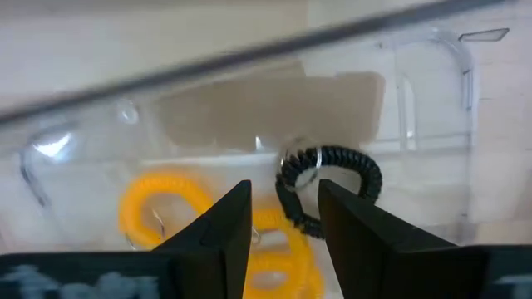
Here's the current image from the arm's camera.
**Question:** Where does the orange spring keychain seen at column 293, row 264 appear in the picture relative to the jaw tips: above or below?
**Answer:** Below.

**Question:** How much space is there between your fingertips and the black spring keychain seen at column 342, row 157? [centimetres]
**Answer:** 4.0 centimetres.

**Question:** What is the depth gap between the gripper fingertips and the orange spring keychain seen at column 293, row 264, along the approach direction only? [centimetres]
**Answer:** 2.9 centimetres.

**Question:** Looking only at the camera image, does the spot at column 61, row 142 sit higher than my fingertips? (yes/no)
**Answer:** Yes.

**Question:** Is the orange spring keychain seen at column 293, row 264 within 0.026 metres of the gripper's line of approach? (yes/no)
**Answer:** No.

